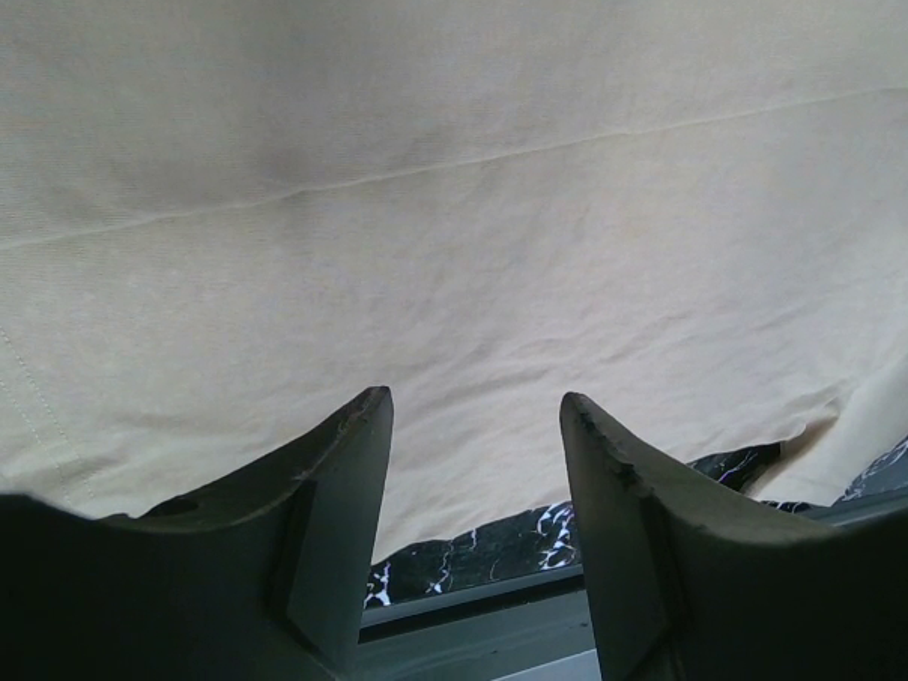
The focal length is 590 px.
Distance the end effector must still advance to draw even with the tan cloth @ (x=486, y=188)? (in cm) About 8 centimeters, forward only.
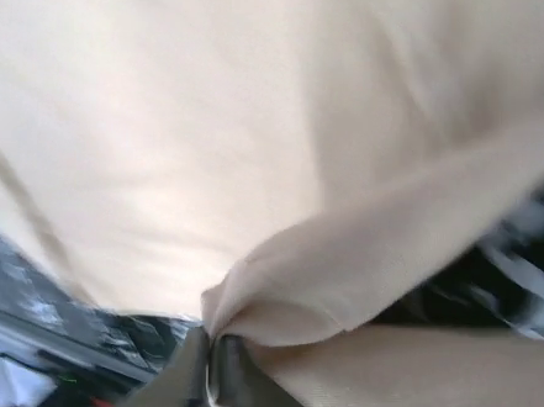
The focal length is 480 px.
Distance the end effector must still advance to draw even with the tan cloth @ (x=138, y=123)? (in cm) About 16 centimeters, forward only.
